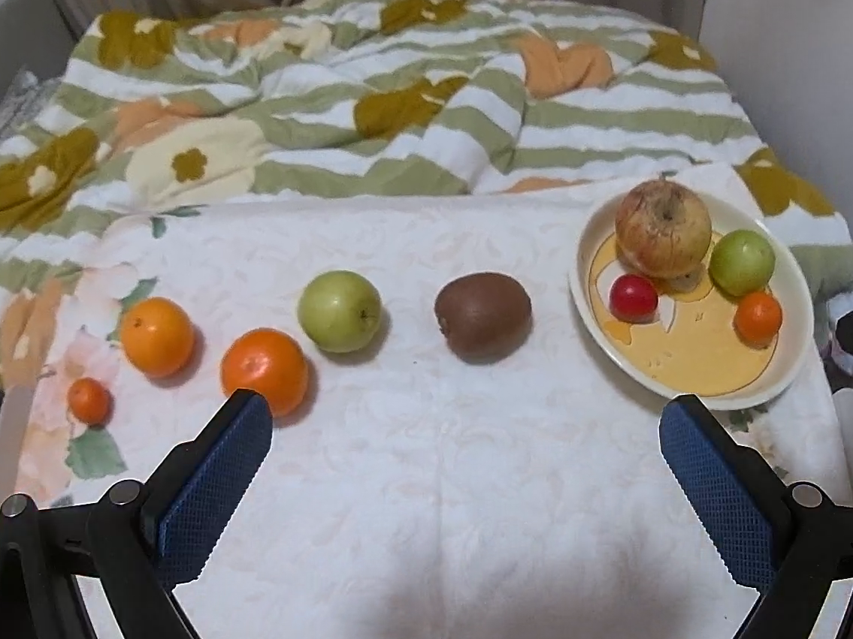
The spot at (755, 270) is 4 cm above the work surface.
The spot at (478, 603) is 0 cm above the work surface.
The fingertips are 15 cm off the work surface.
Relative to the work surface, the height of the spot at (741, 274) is 4 cm.
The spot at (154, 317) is 5 cm above the work surface.
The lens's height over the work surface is 28 cm.
